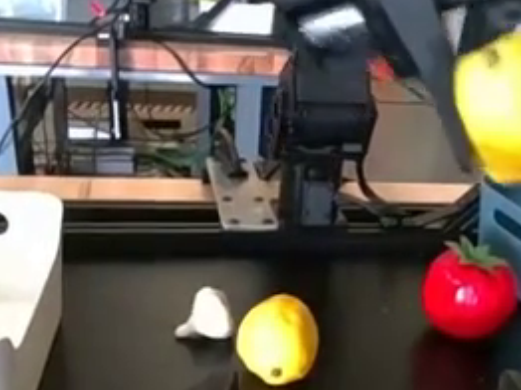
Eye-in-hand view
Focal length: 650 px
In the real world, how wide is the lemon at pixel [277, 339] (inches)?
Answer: Width-wise, the lemon at pixel [277, 339] comes in at 2.0in.
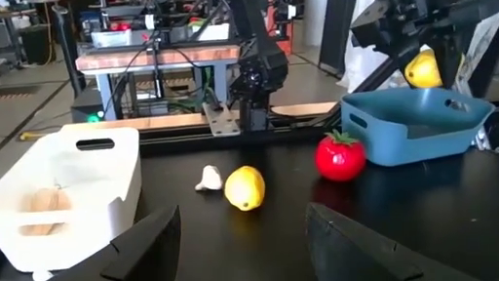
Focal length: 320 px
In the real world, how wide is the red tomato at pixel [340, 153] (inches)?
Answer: Width-wise, the red tomato at pixel [340, 153] comes in at 2.6in.
